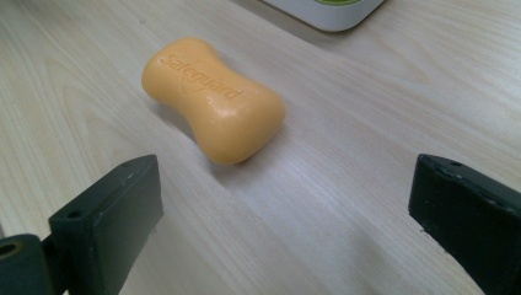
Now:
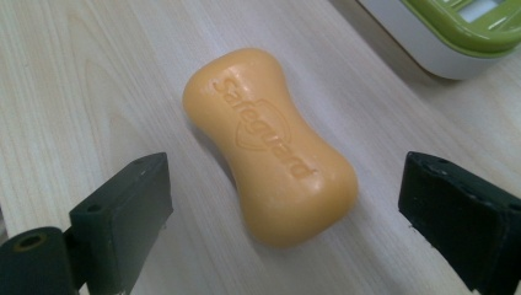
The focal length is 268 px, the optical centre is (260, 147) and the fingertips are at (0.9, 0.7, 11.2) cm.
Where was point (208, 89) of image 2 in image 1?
[157, 64]
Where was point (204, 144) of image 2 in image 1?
[166, 119]
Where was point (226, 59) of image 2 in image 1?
[167, 46]
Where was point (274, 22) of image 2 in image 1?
[207, 30]
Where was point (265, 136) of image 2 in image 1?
[203, 81]
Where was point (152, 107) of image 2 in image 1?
[121, 105]
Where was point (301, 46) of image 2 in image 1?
[230, 39]
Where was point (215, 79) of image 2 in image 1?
[161, 57]
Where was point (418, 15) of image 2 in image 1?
out of view
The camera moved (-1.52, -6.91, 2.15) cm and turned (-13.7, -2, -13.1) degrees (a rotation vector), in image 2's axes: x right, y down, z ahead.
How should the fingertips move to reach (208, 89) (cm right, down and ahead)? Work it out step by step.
Same point in image 1: (157, 64)
Lens distortion: small
With the camera's turn undone = (157, 64) rotated by (13.7, 2, 13.1) degrees = (187, -35)
Parallax in y = -35 - 89 = -124 px
Pixels from centre = -35 - 147 = -182 px
Depth = (focal length · move down - pixels from centre · move ahead) / parallax = (268 · (-6.91) - (-182) · 2.15) / (-124) = (-1851.88 - (-391.3)) / (-124) = -1460.58 / (-124) = 11.8 cm
Right of the camera = (x - centre x) · depth / focal length = (208 - 260) · 11.8 / 268 = -2.3 cm
Down from the camera = (y - centre y) · depth / focal length = (89 - 147) · 11.8 / 268 = -2.6 cm
From the fingertips = (right, down, depth) - fingertips = (-2.3, -2.6, 11.8) - (0.9, 0.7, 11.2) = (-3.2, -3.3, 0.6) cm
Would closing now pinch that exact spot? no
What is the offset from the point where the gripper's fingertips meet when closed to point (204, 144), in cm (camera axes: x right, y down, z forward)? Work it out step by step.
Same point in image 1: (166, 119)
Lens distortion: small
With the camera's turn undone = (166, 119) rotated by (13.7, 2, 13.1) degrees = (187, 31)
Parallax in y = 31 - 144 = -113 px
Pixels from centre = 31 - 147 = -116 px
Depth = (focal length · move down - pixels from centre · move ahead) / parallax = (268 · (-6.91) - (-116) · 2.15) / (-113) = (-1851.88 - (-249.4)) / (-113) = -1602.48 / (-113) = 14.2 cm
Right of the camera = (x - centre x) · depth / focal length = (204 - 260) · 14.2 / 268 = -3.0 cm
Down from the camera = (y - centre y) · depth / focal length = (144 - 147) · 14.2 / 268 = -0.2 cm
From the fingertips = (right, down, depth) - fingertips = (-3.0, -0.2, 14.2) - (0.9, 0.7, 11.2) = (-3.9, -0.9, 3.0) cm
Would closing now pinch that exact spot? no
